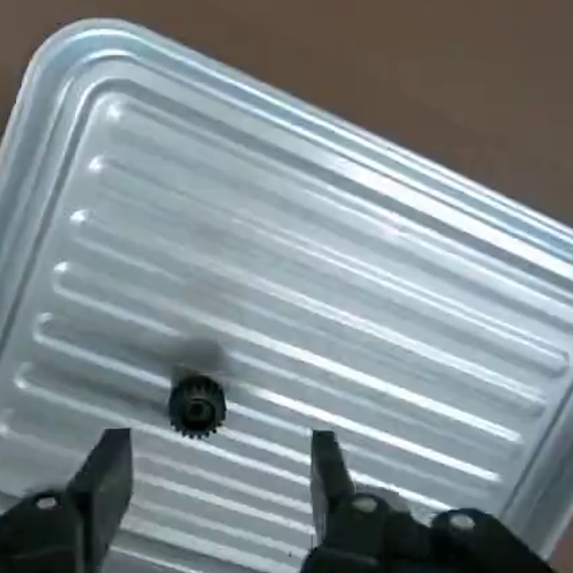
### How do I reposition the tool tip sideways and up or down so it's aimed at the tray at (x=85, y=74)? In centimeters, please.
left: 4.6 centimetres / up: 11.6 centimetres

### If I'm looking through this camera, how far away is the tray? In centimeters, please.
17.1 centimetres

